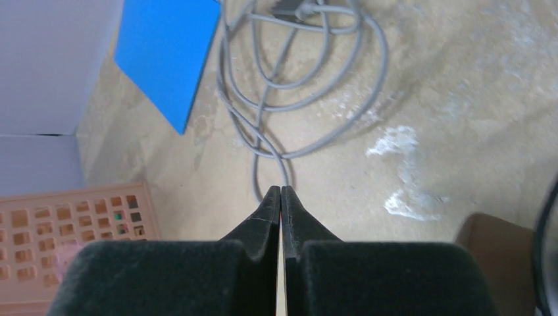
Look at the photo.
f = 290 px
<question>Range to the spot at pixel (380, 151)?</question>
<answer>~18.5 centimeters</answer>
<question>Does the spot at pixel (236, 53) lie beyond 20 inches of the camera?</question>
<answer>nope</answer>
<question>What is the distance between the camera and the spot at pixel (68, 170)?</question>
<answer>~77.9 centimeters</answer>
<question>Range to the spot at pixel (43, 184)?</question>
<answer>~72.9 centimeters</answer>
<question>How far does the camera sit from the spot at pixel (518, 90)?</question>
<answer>~13.5 centimeters</answer>
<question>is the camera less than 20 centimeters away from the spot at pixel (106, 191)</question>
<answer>nope</answer>
